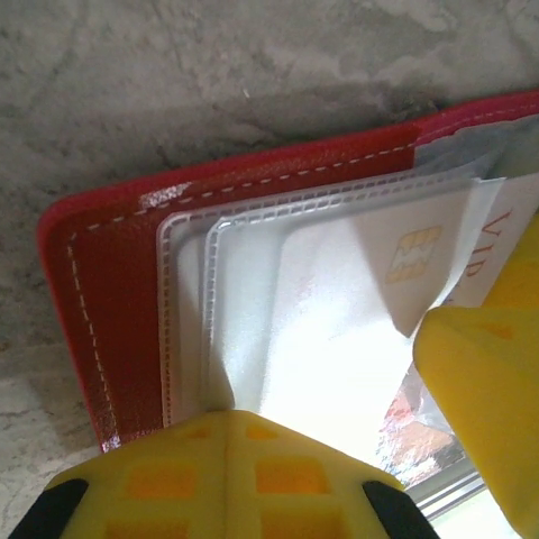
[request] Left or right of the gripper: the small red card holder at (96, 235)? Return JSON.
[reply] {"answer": "left"}
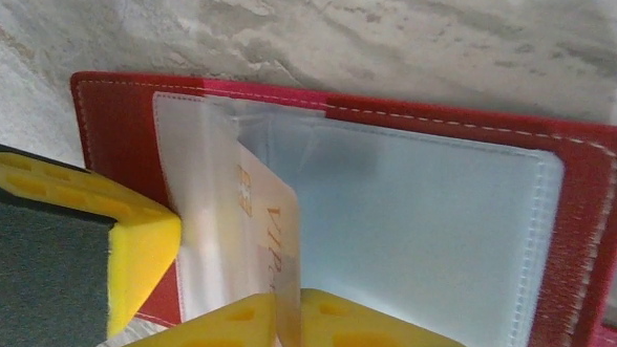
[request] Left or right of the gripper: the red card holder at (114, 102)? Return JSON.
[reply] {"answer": "left"}
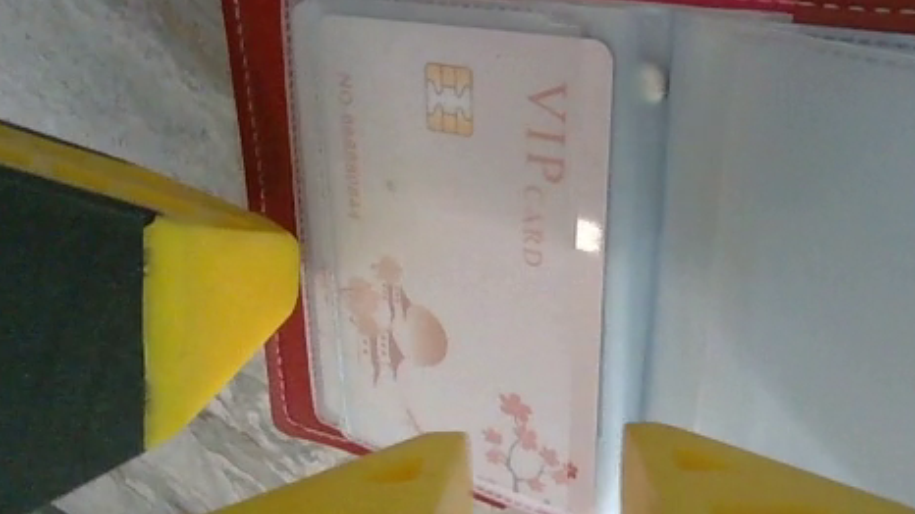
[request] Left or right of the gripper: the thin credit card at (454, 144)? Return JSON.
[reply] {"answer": "left"}
